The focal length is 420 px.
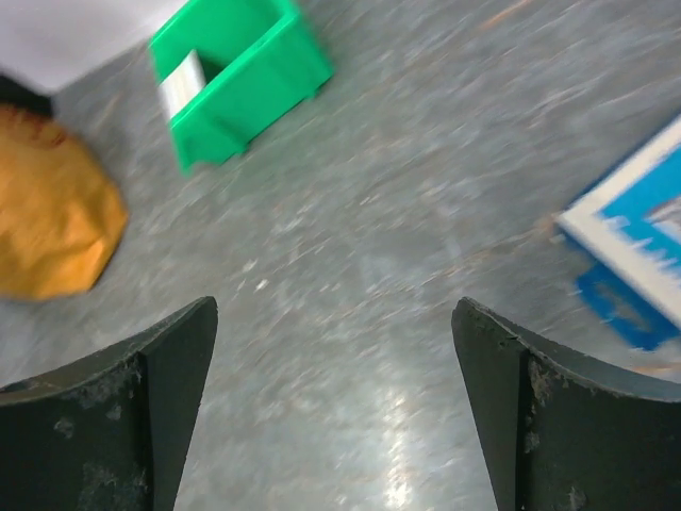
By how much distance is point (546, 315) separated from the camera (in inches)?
10.18

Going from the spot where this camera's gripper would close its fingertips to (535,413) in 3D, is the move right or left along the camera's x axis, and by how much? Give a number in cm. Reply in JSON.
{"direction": "right", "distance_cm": 4.4}

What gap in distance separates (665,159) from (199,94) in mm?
323

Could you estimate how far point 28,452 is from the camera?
0.059 metres

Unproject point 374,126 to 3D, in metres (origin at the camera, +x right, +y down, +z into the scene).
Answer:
(0.030, -0.110, 0.351)

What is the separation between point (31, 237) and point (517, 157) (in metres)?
0.468

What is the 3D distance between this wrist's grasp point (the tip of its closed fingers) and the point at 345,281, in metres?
0.182

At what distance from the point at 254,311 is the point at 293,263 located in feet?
0.182

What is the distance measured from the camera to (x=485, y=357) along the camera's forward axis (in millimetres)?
117

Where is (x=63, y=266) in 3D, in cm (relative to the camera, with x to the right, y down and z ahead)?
(-31.6, 1.1, 47.4)

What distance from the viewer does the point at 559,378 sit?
7.9 cm

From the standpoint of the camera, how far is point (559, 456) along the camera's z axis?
0.260ft

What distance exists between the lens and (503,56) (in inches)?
12.16

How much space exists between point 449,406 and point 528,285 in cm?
9.4

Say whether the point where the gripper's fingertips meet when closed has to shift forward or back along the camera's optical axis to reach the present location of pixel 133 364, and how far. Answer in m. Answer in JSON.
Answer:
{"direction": "back", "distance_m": 0.059}

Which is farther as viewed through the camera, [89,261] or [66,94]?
[66,94]

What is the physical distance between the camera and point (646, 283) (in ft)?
0.687

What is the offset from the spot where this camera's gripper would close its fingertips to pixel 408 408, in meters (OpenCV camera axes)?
(0.050, 0.087, 0.137)

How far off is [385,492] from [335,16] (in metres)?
0.411

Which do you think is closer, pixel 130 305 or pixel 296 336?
pixel 296 336

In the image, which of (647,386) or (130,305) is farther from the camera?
(130,305)

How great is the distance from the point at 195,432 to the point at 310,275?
17.7cm

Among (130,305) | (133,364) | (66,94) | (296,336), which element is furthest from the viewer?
(66,94)

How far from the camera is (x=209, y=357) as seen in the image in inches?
5.58

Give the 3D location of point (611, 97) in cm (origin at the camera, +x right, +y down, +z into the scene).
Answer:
(17.7, -10.4, 26.8)

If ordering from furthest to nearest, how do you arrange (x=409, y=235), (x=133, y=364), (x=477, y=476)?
(x=409, y=235) → (x=477, y=476) → (x=133, y=364)

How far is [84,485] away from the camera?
0.238ft
